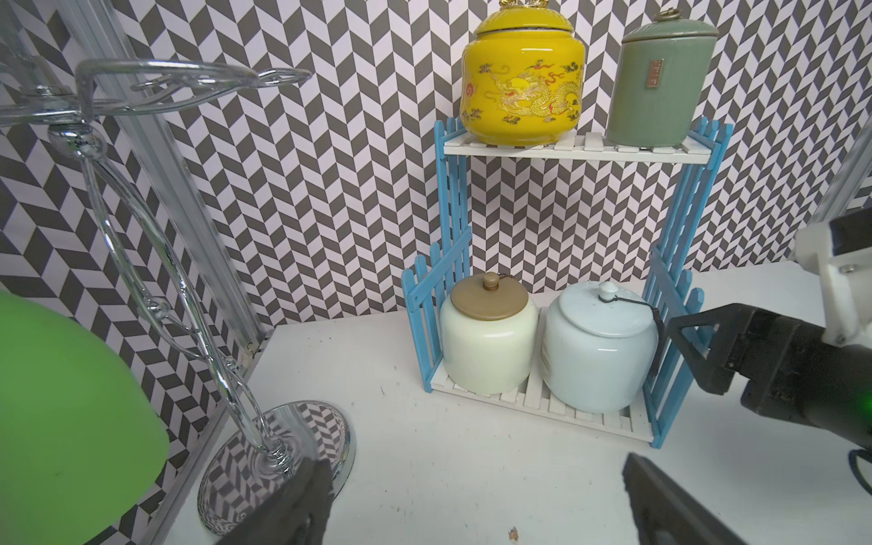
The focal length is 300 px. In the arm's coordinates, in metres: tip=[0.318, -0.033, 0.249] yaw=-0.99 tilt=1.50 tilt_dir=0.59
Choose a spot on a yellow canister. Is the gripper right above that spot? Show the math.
Yellow canister: at (525, 55)
Going straight down, the gripper lands: below the image
Gap right in the image ~ 0.059 m
Gap up in the image ~ 0.263 m
Image right, in the arm's axes = (cos(yaw), sin(yaw)) = (cos(-0.99), sin(-0.99)) = (0.549, -0.836)
Image up, in the arm's axes = (-sin(yaw), cos(yaw)) = (0.836, 0.549)
Move = gap right * image right + gap up * image up = 0.059 * (0.549, -0.836) + 0.263 * (0.836, 0.549) = (0.252, 0.095) m
Target = tip + move = (0.318, -0.033) + (0.252, 0.095) = (0.570, 0.062) m
Distance to move = sqrt(0.252**2 + 0.095**2) = 0.269 m
Lined up (within 0.02 m)? 0.269 >= 0.02, so no
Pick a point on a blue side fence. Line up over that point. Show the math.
Blue side fence: at (428, 284)
Going straight down, the gripper lands: below the image
Gap right in the image ~ -0.041 m
Gap up in the image ~ 0.270 m
Image right, in the arm's axes = (cos(yaw), sin(yaw)) = (cos(-0.99), sin(-0.99)) = (0.549, -0.836)
Image up, in the arm's axes = (-sin(yaw), cos(yaw)) = (0.836, 0.549)
Move = gap right * image right + gap up * image up = -0.041 * (0.549, -0.836) + 0.270 * (0.836, 0.549) = (0.203, 0.183) m
Target = tip + move = (0.318, -0.033) + (0.203, 0.183) = (0.521, 0.150) m
Distance to move = sqrt(0.203**2 + 0.183**2) = 0.273 m
Lined up already (within 0.02 m)? 0.273 >= 0.02, so no
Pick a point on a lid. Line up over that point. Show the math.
Lid: at (488, 296)
Going straight down, the gripper lands: below the image
Gap right in the image ~ 0.034 m
Gap up in the image ~ 0.273 m
Image right, in the arm's axes = (cos(yaw), sin(yaw)) = (cos(-0.99), sin(-0.99)) = (0.549, -0.836)
Image up, in the arm's axes = (-sin(yaw), cos(yaw)) = (0.836, 0.549)
Move = gap right * image right + gap up * image up = 0.034 * (0.549, -0.836) + 0.273 * (0.836, 0.549) = (0.247, 0.121) m
Target = tip + move = (0.318, -0.033) + (0.247, 0.121) = (0.565, 0.088) m
Distance to move = sqrt(0.247**2 + 0.121**2) = 0.275 m
Lined up already (within 0.02 m)? 0.275 >= 0.02, so no
